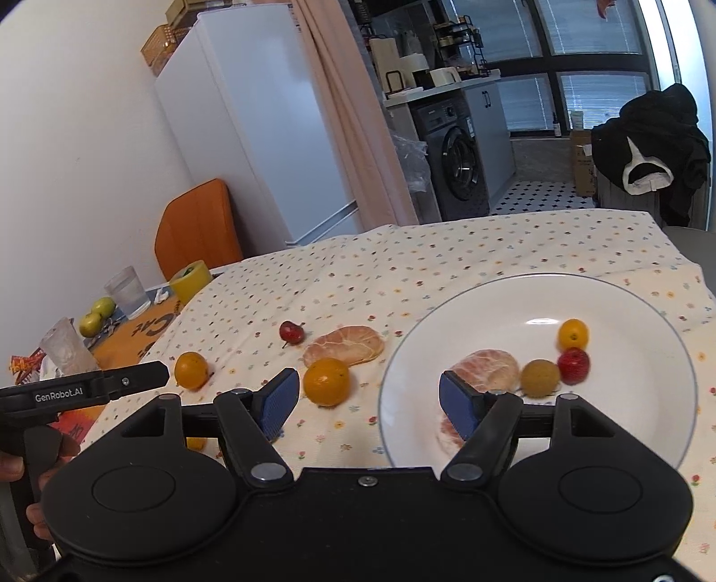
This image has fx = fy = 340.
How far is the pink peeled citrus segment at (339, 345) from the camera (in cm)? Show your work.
True size: about 6.9 cm
Opposite edges: (307, 346), (384, 345)
Apparent size = sqrt((384 - 307)^2 + (346 - 345)^2) = 77 px
Depth = focal length * true size / apparent size = 340 * 6.9 / 77 = 30.5 cm
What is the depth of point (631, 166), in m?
0.713
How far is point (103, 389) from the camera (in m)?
0.155
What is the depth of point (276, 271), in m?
0.520
